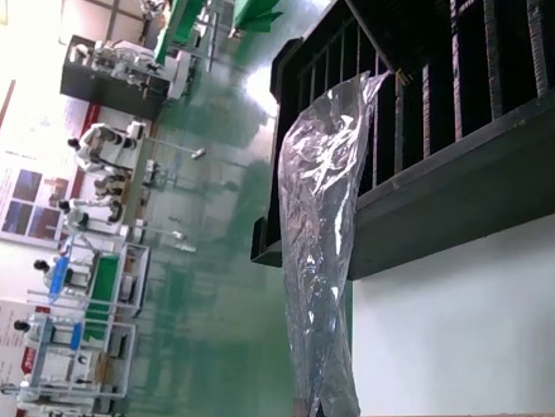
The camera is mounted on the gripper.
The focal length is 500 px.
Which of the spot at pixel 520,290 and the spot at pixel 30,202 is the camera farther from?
The spot at pixel 30,202
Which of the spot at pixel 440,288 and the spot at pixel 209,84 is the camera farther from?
The spot at pixel 209,84
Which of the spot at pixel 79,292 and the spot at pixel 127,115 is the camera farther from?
The spot at pixel 127,115
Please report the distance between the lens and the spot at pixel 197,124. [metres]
6.00 metres
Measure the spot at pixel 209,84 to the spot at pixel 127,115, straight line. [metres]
3.14 metres
